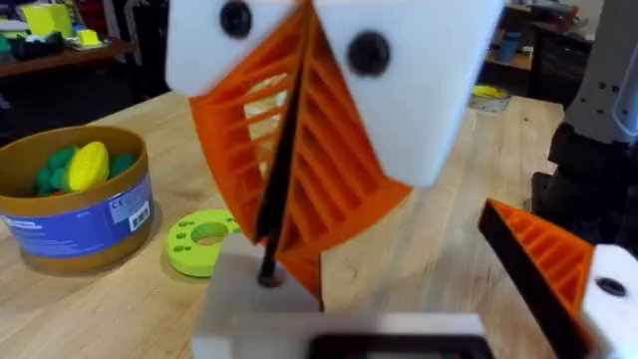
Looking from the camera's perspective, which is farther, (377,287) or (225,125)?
(377,287)

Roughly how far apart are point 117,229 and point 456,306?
328 mm

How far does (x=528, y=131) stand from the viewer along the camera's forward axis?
0.696 meters

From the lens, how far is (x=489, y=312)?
34.2 centimetres

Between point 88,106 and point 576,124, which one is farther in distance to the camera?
point 88,106

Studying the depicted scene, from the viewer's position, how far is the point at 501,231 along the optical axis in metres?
0.182

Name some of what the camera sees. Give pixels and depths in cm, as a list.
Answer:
- white holder (254, 298): 12.5 cm
- screw (269, 273): 13.5 cm
- bucket (80, 224): 31.5 cm

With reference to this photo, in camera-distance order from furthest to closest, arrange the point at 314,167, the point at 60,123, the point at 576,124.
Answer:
the point at 60,123
the point at 576,124
the point at 314,167

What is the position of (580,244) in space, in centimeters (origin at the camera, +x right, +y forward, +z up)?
(12.2, 16.8, -2.8)

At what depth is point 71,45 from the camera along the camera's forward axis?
1.379 m

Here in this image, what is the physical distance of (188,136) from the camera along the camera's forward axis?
1.991 ft

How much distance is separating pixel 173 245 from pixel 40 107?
3.071 metres

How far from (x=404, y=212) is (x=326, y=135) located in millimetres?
361

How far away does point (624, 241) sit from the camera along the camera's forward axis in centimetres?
38.2

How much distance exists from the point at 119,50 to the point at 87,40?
0.114 m

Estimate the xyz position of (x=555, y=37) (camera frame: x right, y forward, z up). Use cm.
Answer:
(89.2, 135.2, 54.3)

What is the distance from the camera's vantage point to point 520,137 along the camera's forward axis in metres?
0.672

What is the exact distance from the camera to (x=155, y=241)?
0.396 m
